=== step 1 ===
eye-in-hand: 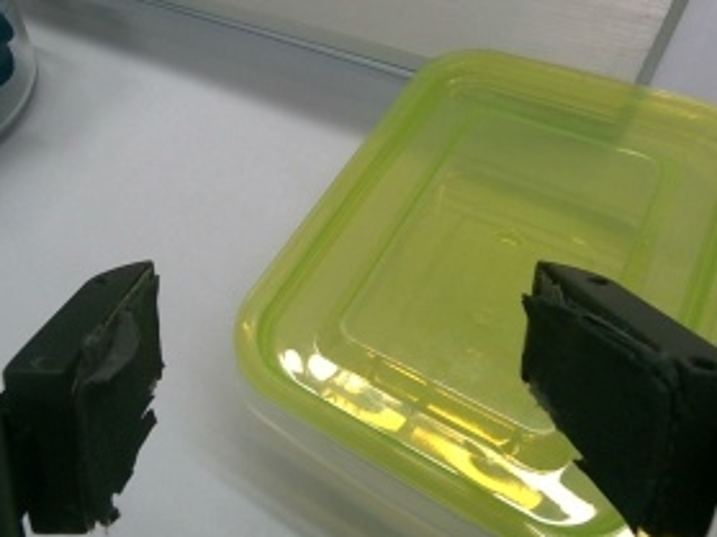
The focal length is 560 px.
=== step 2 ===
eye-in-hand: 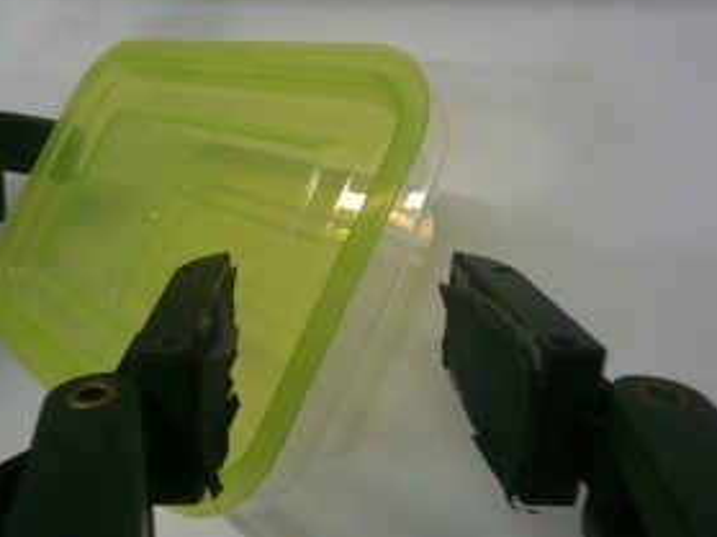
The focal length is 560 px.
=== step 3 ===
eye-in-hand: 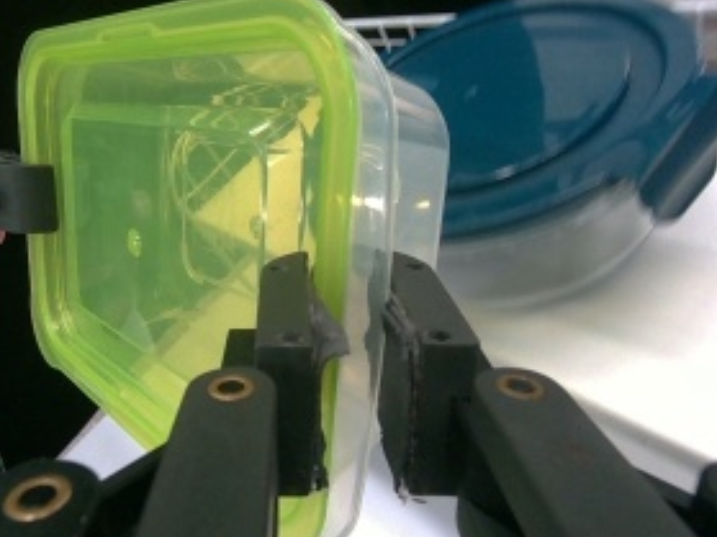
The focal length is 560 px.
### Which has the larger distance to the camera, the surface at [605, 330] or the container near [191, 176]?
surface at [605, 330]

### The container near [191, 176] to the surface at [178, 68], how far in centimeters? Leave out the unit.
3.4

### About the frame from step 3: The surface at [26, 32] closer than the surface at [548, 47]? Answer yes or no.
No.

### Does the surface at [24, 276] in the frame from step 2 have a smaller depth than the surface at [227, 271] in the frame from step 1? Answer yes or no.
Yes.

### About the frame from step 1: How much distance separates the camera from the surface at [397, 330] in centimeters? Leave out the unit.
20.4

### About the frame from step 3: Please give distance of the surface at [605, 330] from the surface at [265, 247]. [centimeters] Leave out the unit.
32.6

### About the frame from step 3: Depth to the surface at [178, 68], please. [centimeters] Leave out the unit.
17.3

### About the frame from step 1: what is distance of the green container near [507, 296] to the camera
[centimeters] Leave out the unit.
21.0

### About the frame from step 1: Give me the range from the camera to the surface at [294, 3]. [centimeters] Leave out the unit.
29.7

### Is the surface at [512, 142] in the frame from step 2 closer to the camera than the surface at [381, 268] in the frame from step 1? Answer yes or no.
Yes.

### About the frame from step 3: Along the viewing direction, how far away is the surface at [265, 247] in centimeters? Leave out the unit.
17.3

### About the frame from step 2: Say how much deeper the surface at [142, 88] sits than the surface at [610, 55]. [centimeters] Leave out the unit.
3.7

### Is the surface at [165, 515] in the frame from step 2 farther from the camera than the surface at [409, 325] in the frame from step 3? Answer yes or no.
Yes.

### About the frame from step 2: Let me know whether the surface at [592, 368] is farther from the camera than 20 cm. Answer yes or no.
No.

